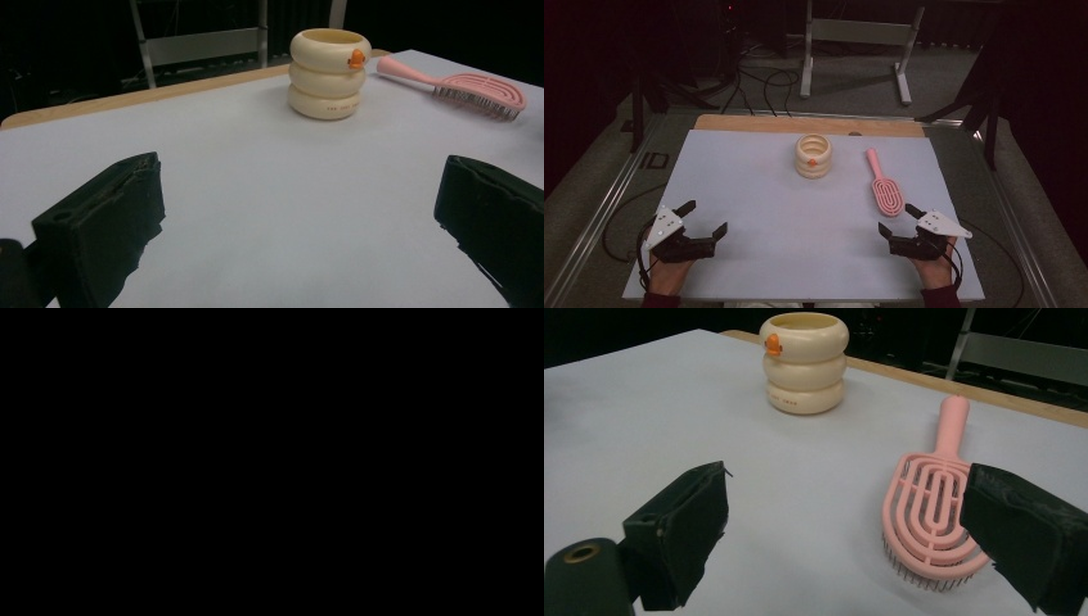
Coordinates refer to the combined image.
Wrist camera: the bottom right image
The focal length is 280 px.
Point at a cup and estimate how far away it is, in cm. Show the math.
Pixel: (803, 361)
Edge pixels: (762, 363), (846, 363)
Apparent span = 846 - 762 = 84 px
Real span ~ 9.7 cm
Depth = focal length * real span / apparent span = 280 * 9.7 / 84 = 32.3 cm
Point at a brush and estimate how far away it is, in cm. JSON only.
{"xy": [930, 507], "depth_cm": 19.1}
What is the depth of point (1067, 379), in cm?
130.1
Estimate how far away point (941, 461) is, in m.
0.238
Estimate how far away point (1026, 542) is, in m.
0.066
